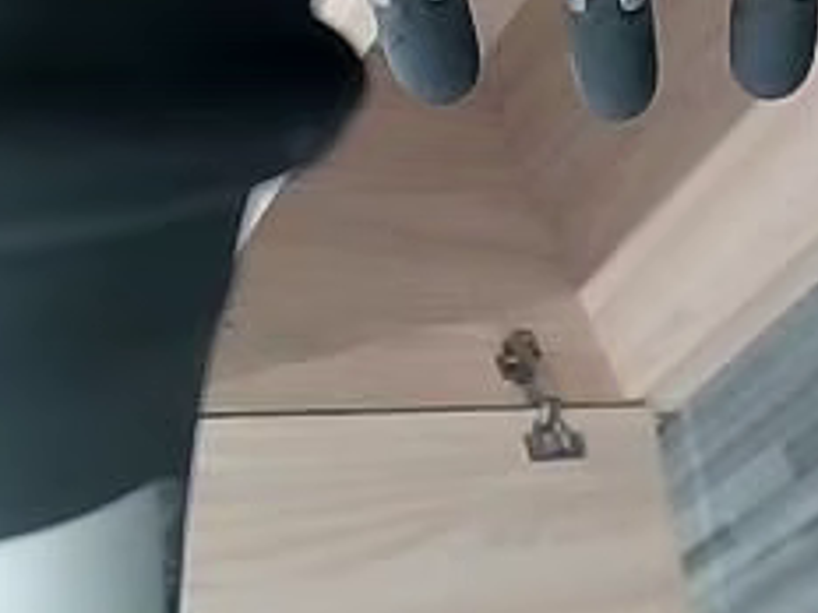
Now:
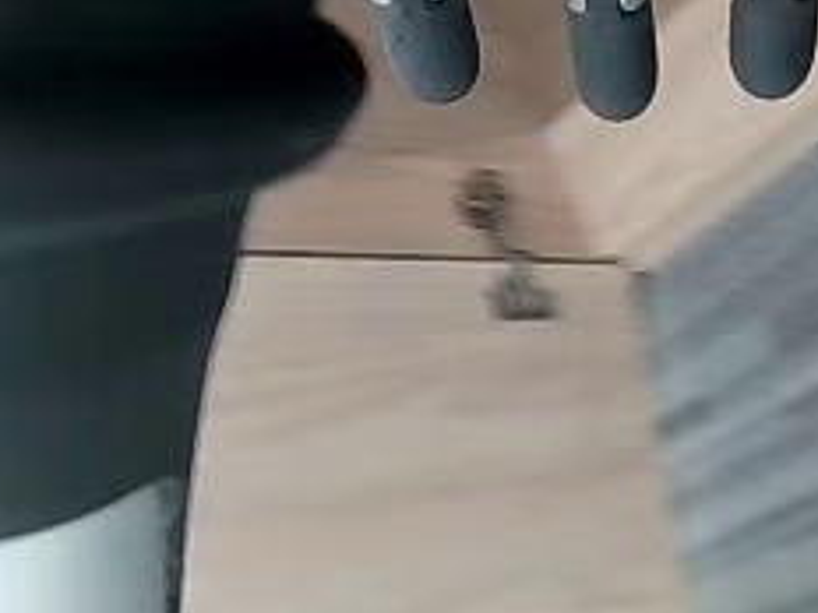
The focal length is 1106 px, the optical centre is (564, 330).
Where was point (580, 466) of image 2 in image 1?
[606, 579]
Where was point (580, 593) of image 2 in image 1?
out of view
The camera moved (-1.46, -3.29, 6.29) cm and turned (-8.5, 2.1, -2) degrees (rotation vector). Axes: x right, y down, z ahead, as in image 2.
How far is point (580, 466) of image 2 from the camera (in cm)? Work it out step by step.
In image 1: (606, 579)
Lens distortion: small
Without the rotation = (606, 579) rotated by (8.5, -2.1, 2) degrees = (559, 411)
Shift in y = 411 - 466 = -55 px
Pixels from centre = 411 - 330 = 81 px
Depth = (focal length * move down - pixels from centre * move ahead) / shift = (1106 * (-3.29) - 81 * 6.29) / (-55) = (-3638.74 - 509.49) / (-55) = -4148.23 / (-55) = 75.4 cm
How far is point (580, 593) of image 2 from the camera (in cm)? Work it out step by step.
In image 1: out of view, so can't triangulate
Depth ~ 74.8 cm
